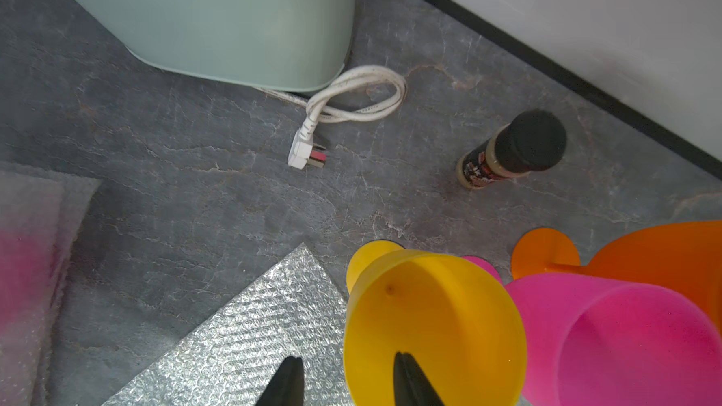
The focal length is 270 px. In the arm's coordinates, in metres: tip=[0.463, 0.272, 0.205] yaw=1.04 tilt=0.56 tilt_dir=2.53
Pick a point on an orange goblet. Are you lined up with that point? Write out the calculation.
Orange goblet: pixel (662, 257)
Where the gripper would land: (341, 284)
Error right in the picture: about 0.194 m
Error up in the picture: about 0.034 m
Picture right, in the arm's axes = (cos(yaw), sin(yaw)) = (cos(1.04), sin(1.04)) = (0.506, 0.862)
Picture up, in the arm's axes = (-sin(yaw), cos(yaw)) = (-0.862, 0.506)
Move = error right * picture right + error up * picture up = 0.194 * (0.506, 0.862) + 0.034 * (-0.862, 0.506) = (0.069, 0.184) m
Goal = tip + move = (0.463, 0.272) + (0.069, 0.184) = (0.532, 0.456) m
Length of the move = sqrt(0.069^2 + 0.184^2) = 0.197 m
Lined up (within 0.02 m)? 0.197 >= 0.02, so no
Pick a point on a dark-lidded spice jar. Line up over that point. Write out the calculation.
Dark-lidded spice jar: pixel (511, 151)
Where the gripper would land: (341, 284)
Error right in the picture: about 0.119 m
Error up in the picture: about 0.102 m
Picture right, in the arm's axes = (cos(yaw), sin(yaw)) = (cos(1.04), sin(1.04)) = (0.506, 0.862)
Picture up, in the arm's axes = (-sin(yaw), cos(yaw)) = (-0.862, 0.506)
Move = error right * picture right + error up * picture up = 0.119 * (0.506, 0.862) + 0.102 * (-0.862, 0.506) = (-0.028, 0.154) m
Goal = tip + move = (0.463, 0.272) + (-0.028, 0.154) = (0.435, 0.426) m
Length of the move = sqrt((-0.028)^2 + 0.154^2) = 0.157 m
Lined up already (within 0.02 m)? 0.157 >= 0.02, so no
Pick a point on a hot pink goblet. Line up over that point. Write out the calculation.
Hot pink goblet: pixel (640, 370)
Where the gripper would land: (341, 284)
Error right in the picture: about 0.170 m
Error up in the picture: about -0.024 m
Picture right, in the arm's axes = (cos(yaw), sin(yaw)) = (cos(1.04), sin(1.04)) = (0.506, 0.862)
Picture up, in the arm's axes = (-sin(yaw), cos(yaw)) = (-0.862, 0.506)
Move = error right * picture right + error up * picture up = 0.170 * (0.506, 0.862) + (-0.024) * (-0.862, 0.506) = (0.107, 0.134) m
Goal = tip + move = (0.463, 0.272) + (0.107, 0.134) = (0.570, 0.406) m
Length of the move = sqrt(0.107^2 + 0.134^2) = 0.171 m
Lined up already (within 0.02 m)? 0.171 >= 0.02, so no
